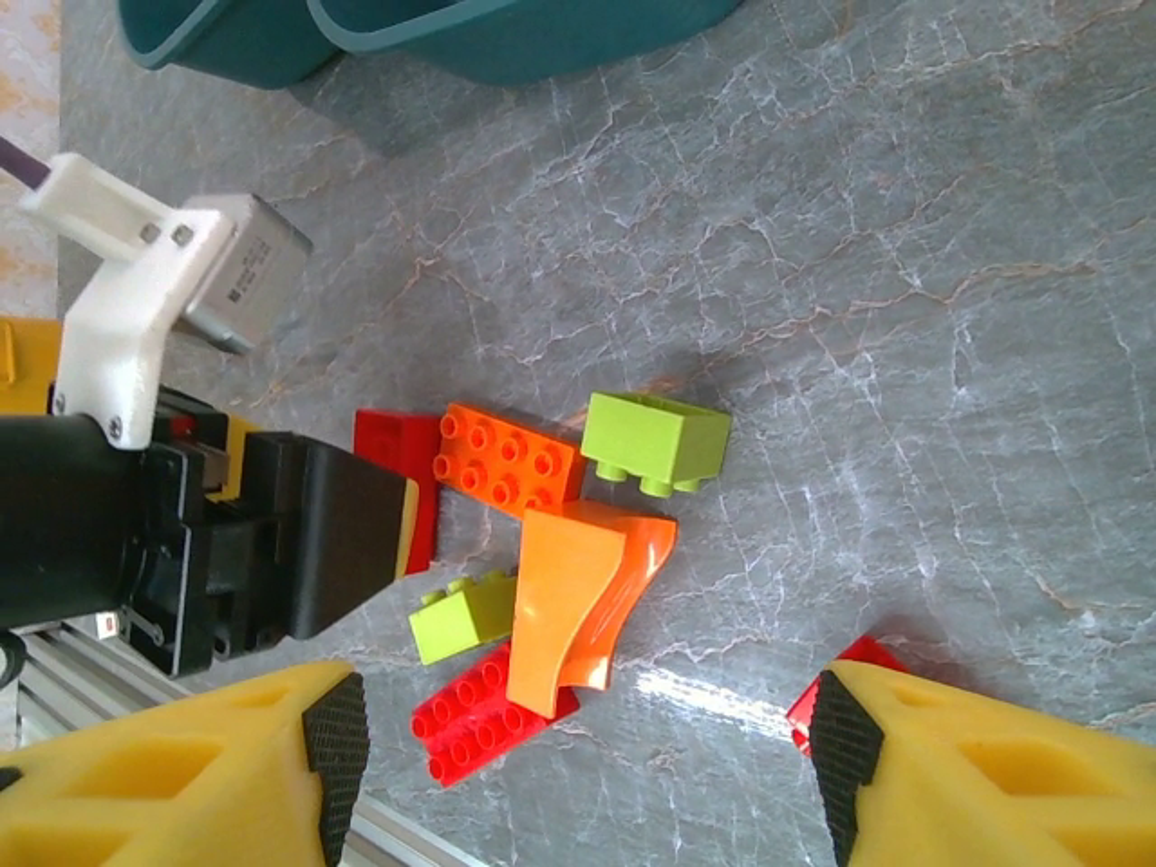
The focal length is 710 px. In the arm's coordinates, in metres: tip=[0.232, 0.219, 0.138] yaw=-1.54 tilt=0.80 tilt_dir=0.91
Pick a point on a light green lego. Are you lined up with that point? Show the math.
Light green lego: pixel (660, 441)
Where the gripper would land if lowered straight down: (871, 563)
Gap right in the picture ≈ -0.046 m
Gap up in the picture ≈ 0.032 m
Picture right, in the arm's axes = (cos(yaw), sin(yaw)) = (cos(-1.54), sin(-1.54)) = (0.031, -1.000)
Picture up, in the arm's axes = (-sin(yaw), cos(yaw)) = (1.000, 0.031)
Move = gap right · picture right + gap up · picture up = -0.046 · (0.031, -1.000) + 0.032 · (1.000, 0.031) = (0.031, 0.047) m
Goal = tip + move = (0.232, 0.219) + (0.031, 0.047) = (0.263, 0.266) m
Length of the move = √(0.031² + 0.047²) = 0.056 m
Lined up (within 0.02 m)? 0.056 ≥ 0.02, so no
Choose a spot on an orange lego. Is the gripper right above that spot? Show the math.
Orange lego: pixel (499, 461)
Where the gripper would land if lowered straight down: (871, 563)
Gap right in the picture ≈ -0.127 m
Gap up in the picture ≈ 0.026 m
Picture right, in the arm's axes = (cos(yaw), sin(yaw)) = (cos(-1.54), sin(-1.54)) = (0.031, -1.000)
Picture up, in the arm's axes = (-sin(yaw), cos(yaw)) = (1.000, 0.031)
Move = gap right · picture right + gap up · picture up = -0.127 · (0.031, -1.000) + 0.026 · (1.000, 0.031) = (0.022, 0.128) m
Goal = tip + move = (0.232, 0.219) + (0.022, 0.128) = (0.254, 0.347) m
Length of the move = √(0.022² + 0.128²) = 0.130 m
Lined up (within 0.02 m)? 0.130 ≥ 0.02, so no
